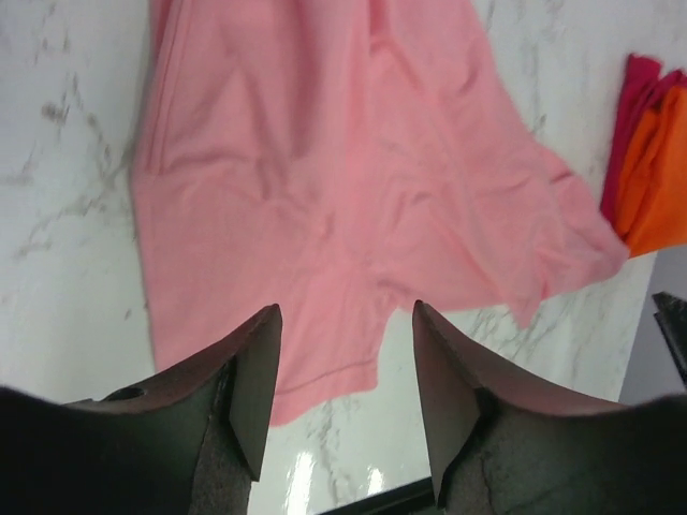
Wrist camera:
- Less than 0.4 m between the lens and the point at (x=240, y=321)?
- Yes
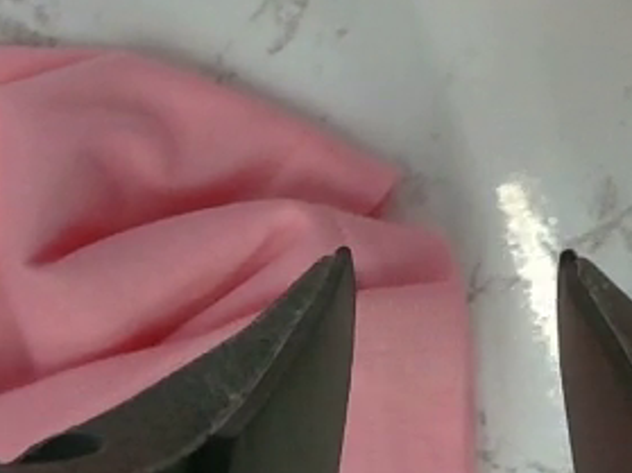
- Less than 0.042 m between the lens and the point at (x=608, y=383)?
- No
